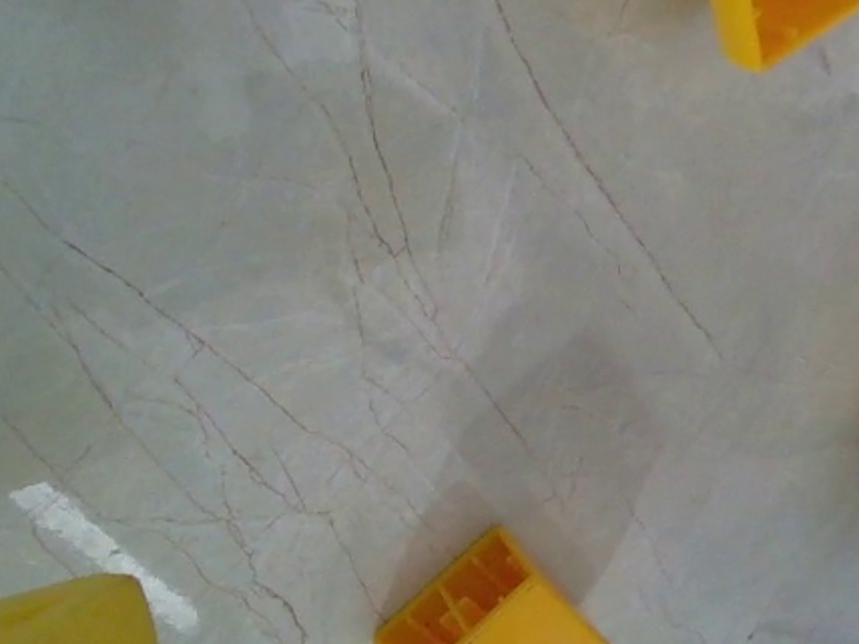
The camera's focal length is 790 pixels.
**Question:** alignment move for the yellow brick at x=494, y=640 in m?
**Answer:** 0.008 m left, 0.040 m down

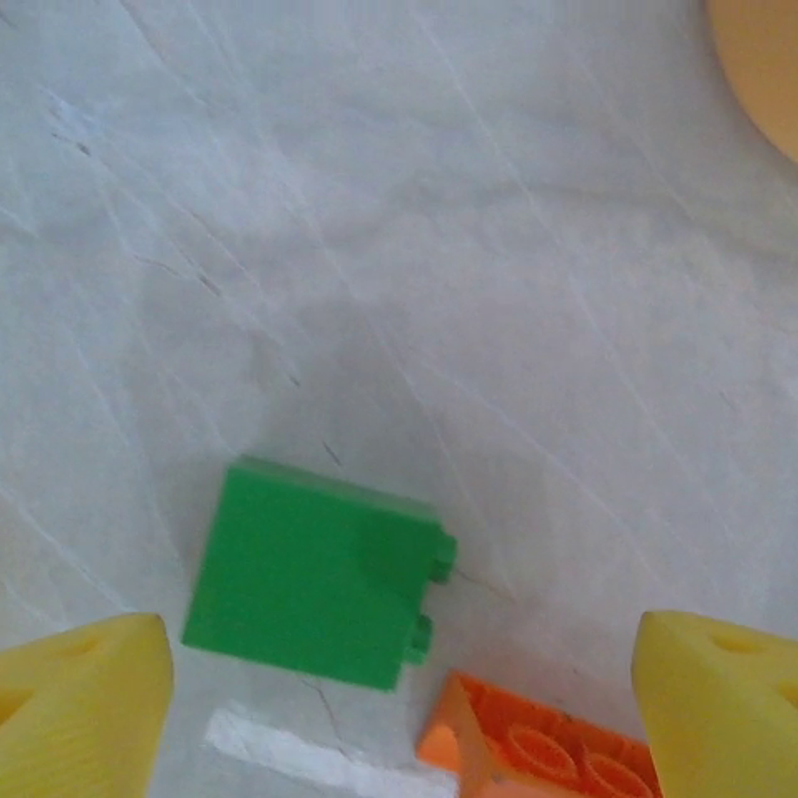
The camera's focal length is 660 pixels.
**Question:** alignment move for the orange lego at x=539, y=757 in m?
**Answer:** 0.025 m right, 0.037 m down

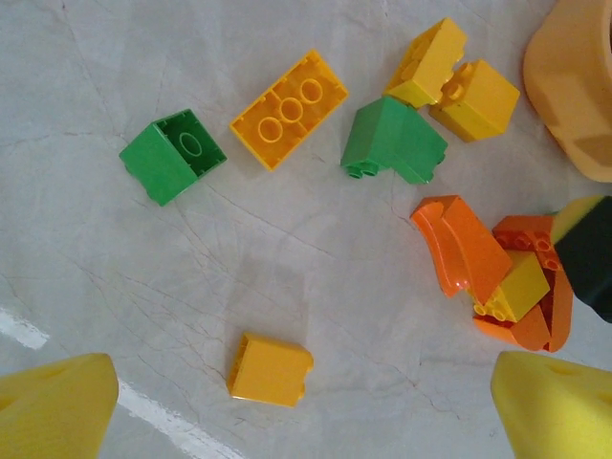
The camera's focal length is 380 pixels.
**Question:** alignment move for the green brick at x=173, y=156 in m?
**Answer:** 0.057 m left, 0.029 m up

